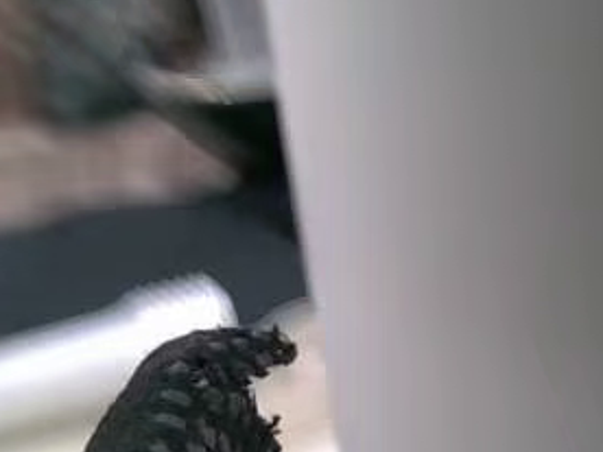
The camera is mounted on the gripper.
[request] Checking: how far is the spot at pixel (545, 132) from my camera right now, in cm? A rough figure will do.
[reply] around 4 centimetres
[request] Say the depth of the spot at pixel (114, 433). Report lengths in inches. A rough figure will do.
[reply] around 3 inches
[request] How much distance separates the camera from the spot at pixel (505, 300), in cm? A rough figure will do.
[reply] around 5 centimetres
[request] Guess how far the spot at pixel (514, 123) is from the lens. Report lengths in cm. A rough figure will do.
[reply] around 4 centimetres
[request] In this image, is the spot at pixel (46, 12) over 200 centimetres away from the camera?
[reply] no
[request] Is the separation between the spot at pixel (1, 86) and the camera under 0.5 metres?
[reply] no
